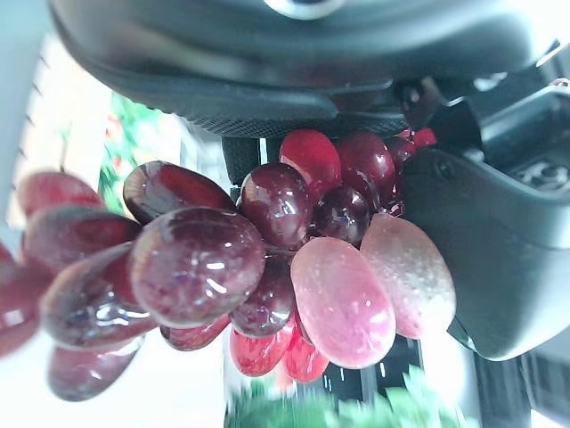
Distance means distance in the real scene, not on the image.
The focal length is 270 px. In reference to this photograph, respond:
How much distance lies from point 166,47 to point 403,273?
2.60 inches

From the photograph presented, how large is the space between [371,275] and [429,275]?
1.5 centimetres

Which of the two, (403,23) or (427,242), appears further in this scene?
(427,242)

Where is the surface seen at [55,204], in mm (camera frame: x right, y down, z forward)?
(-62, -5, 69)

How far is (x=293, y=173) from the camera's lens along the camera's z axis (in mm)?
73

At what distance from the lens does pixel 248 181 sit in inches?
2.81

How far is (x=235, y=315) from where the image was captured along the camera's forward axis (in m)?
0.066

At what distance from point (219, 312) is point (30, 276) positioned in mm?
45

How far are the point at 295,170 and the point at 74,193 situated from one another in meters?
0.059

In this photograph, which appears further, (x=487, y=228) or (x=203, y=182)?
(x=203, y=182)

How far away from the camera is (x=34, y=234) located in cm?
6.4

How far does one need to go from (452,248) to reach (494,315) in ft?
0.052

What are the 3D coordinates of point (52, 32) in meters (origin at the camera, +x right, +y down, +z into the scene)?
(-0.480, -0.372, 0.514)

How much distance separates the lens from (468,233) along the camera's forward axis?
0.057 metres

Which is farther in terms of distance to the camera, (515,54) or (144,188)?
(144,188)

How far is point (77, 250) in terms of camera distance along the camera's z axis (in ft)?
0.200

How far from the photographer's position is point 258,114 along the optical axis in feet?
0.218

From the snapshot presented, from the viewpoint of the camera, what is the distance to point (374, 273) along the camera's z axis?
6.5 centimetres

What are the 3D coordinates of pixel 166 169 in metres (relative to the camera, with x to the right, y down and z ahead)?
(-0.036, -0.014, 0.072)

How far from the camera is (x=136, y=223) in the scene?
68 millimetres

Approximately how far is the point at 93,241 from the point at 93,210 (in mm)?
10
